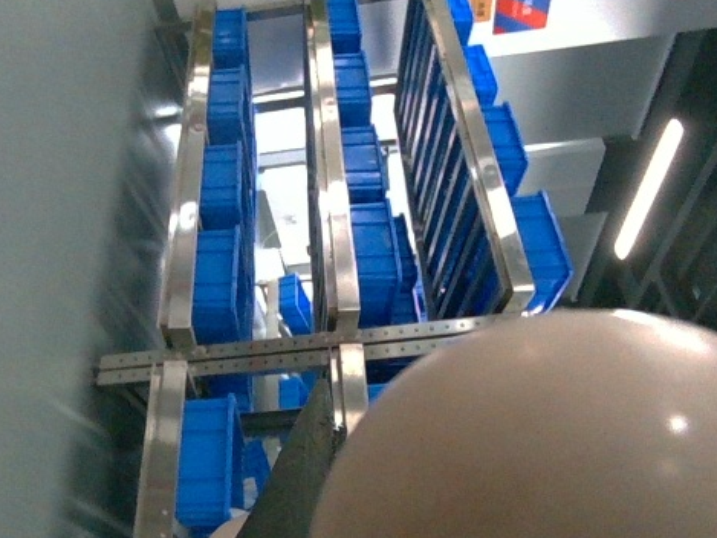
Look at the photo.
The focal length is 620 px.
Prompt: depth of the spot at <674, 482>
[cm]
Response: 6.9cm

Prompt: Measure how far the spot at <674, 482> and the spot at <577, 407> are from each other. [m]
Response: 0.012m

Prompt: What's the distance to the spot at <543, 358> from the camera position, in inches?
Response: 3.2in

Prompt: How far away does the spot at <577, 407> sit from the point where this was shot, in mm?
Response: 75mm

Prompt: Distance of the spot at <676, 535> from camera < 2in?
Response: no

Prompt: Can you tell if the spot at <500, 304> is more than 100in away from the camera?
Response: no

